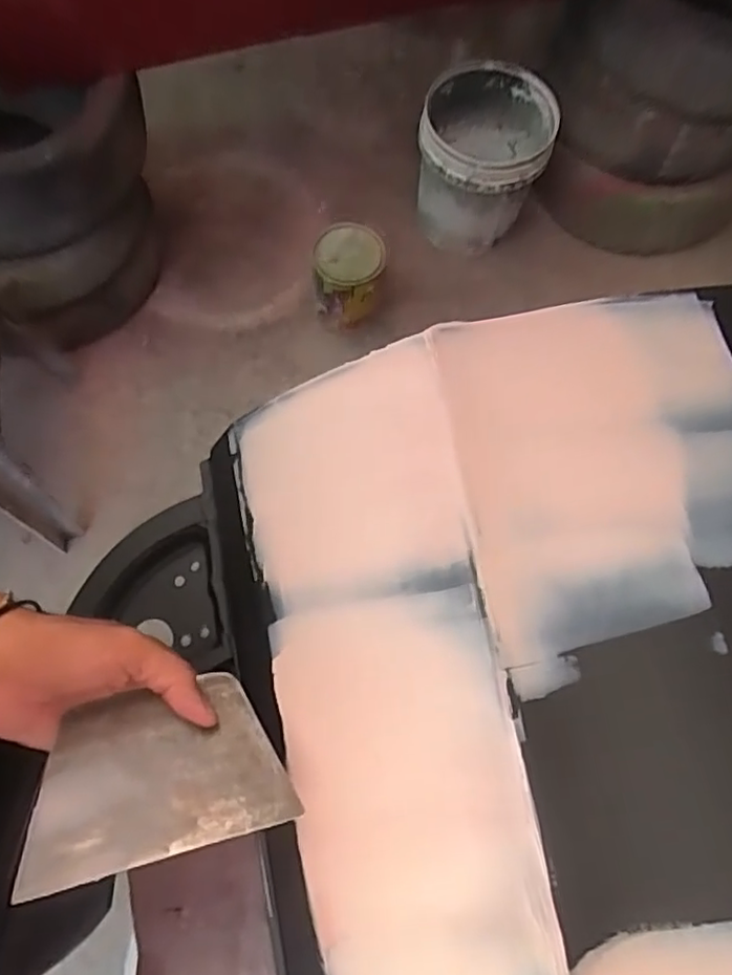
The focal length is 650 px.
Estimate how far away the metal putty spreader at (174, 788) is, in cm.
36.7
